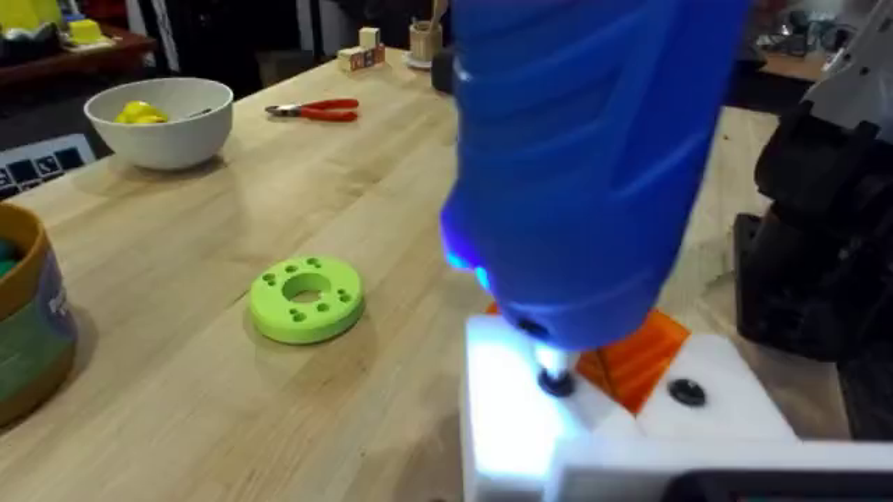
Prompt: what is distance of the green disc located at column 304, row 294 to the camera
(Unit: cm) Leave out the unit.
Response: 42.1

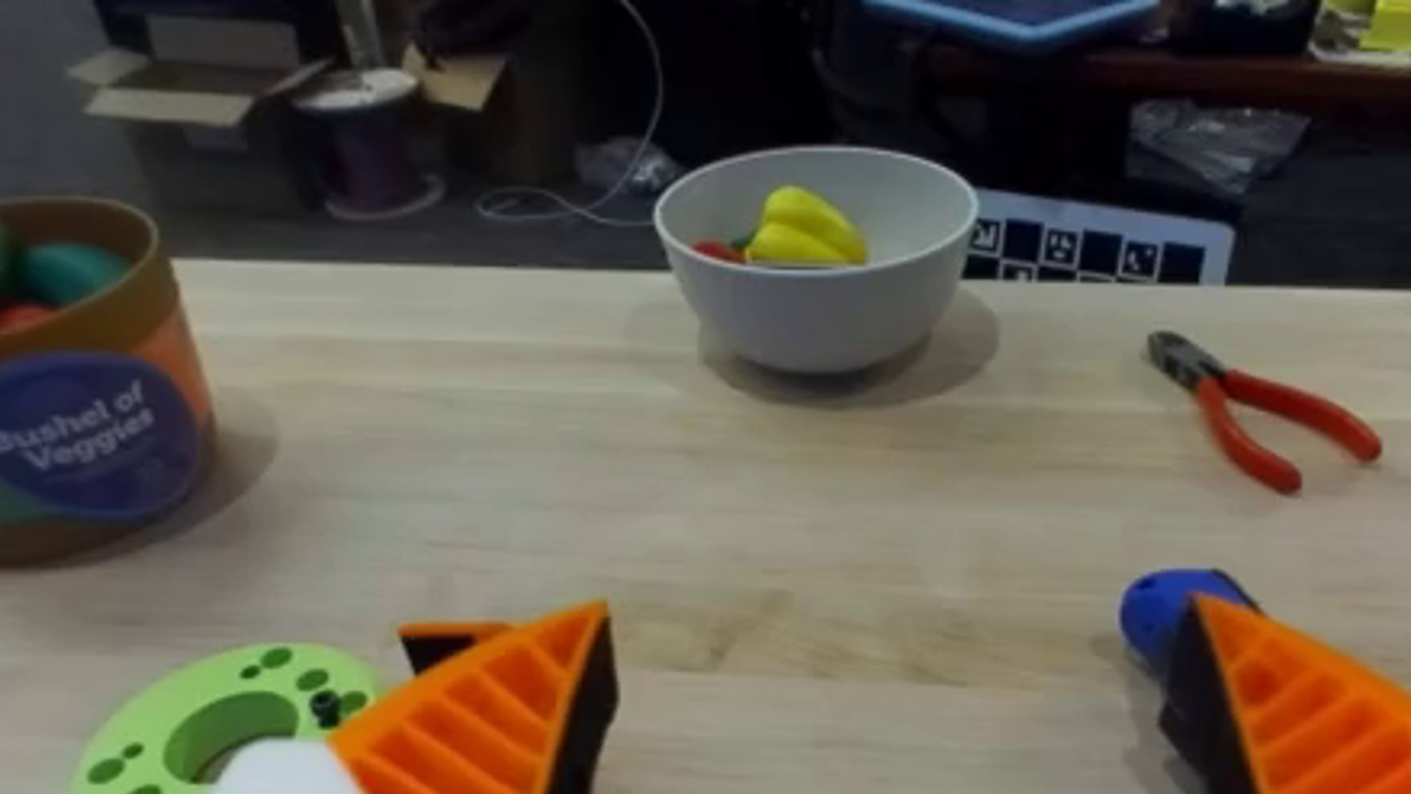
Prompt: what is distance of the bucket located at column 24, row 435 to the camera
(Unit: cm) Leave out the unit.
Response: 42.2

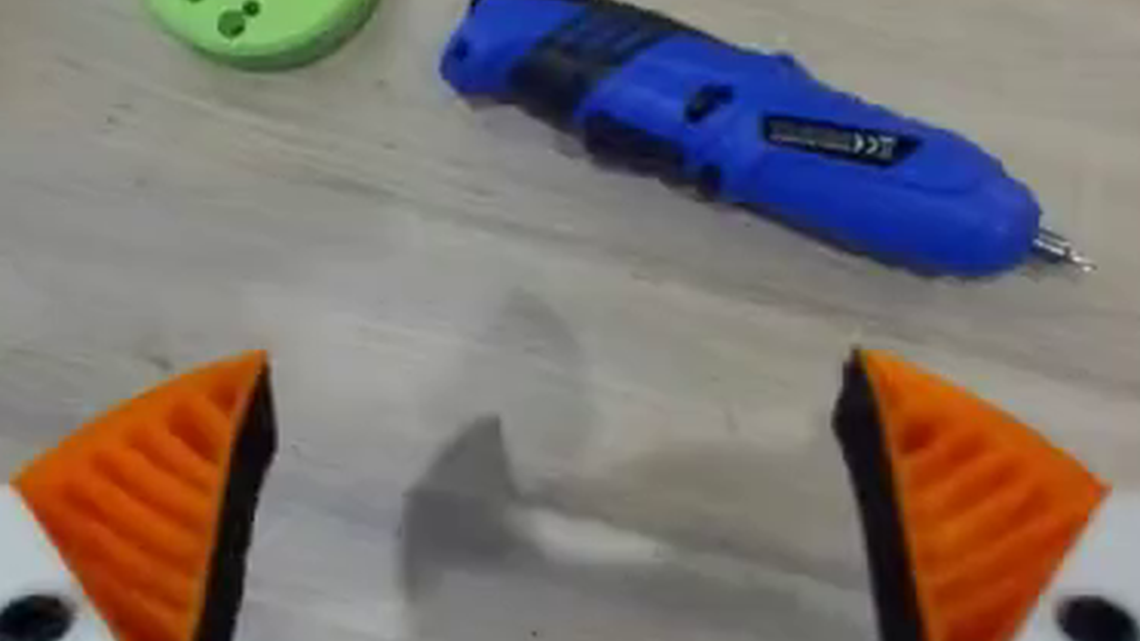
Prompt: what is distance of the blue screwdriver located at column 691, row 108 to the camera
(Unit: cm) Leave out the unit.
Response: 36.4

